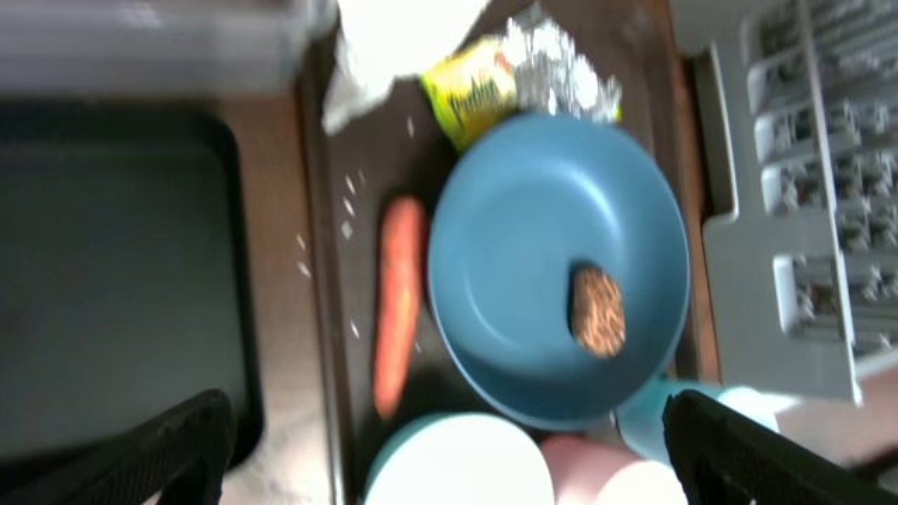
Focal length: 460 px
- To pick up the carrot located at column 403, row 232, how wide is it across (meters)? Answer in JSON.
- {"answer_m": 0.024}
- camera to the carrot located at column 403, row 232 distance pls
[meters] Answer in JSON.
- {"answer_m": 0.280}
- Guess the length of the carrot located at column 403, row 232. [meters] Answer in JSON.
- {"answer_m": 0.140}
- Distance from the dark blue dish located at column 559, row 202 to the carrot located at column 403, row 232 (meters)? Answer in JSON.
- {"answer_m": 0.132}
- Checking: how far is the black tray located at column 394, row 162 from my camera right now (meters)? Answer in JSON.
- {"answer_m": 0.304}
